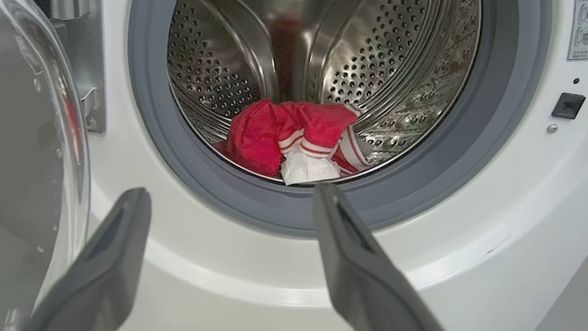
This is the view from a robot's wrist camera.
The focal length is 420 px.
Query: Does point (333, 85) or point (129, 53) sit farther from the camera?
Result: Point (333, 85)
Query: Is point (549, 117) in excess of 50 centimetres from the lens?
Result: No
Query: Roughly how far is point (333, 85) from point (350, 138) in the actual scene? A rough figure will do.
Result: 21 centimetres
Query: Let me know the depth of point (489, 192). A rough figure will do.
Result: 41 centimetres
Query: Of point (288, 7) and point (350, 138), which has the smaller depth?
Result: Point (350, 138)
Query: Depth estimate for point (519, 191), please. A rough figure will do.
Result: 41 centimetres
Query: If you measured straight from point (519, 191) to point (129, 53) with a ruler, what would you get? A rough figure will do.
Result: 36 centimetres
